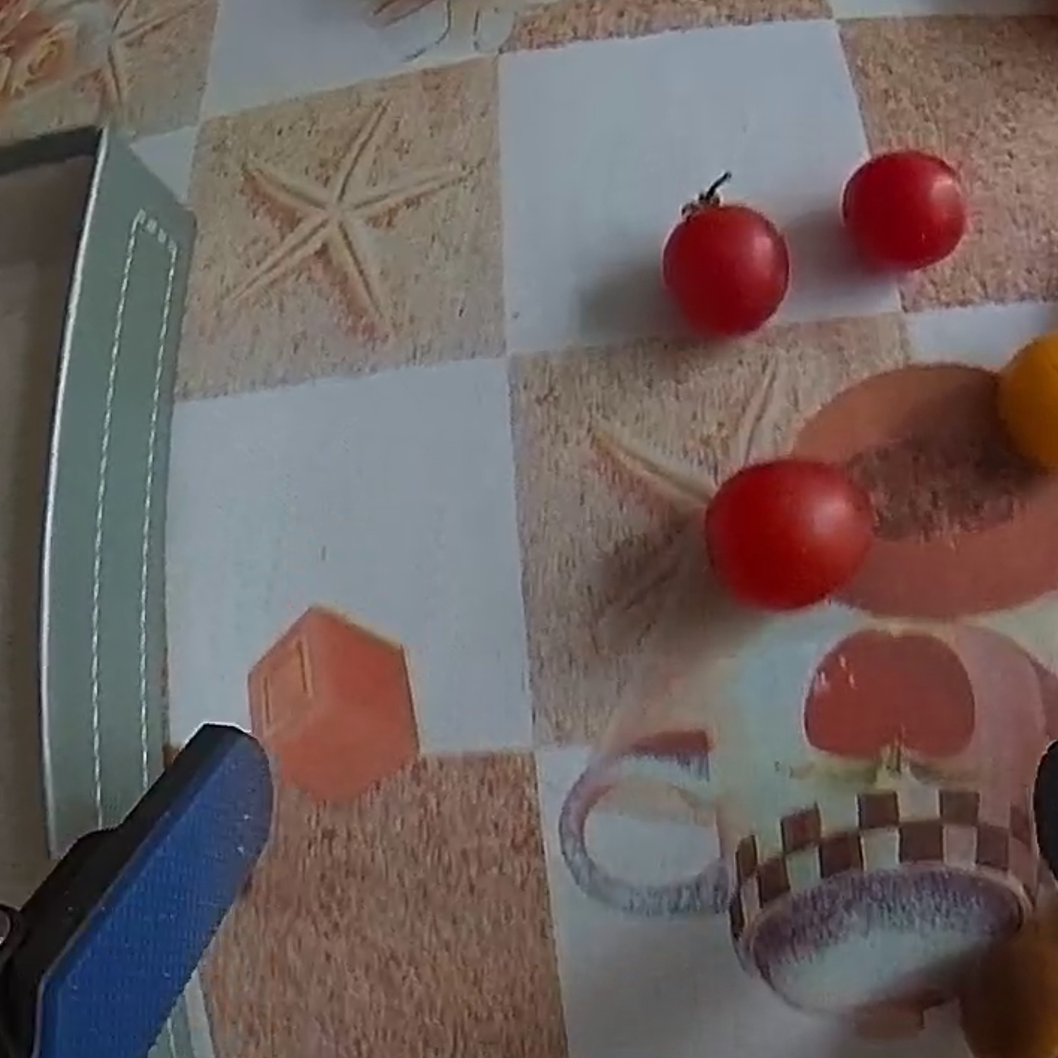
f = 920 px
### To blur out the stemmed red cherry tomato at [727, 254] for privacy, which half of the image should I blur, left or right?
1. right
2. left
1.

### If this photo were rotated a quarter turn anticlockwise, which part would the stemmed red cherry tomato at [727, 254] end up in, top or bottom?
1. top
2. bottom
1.

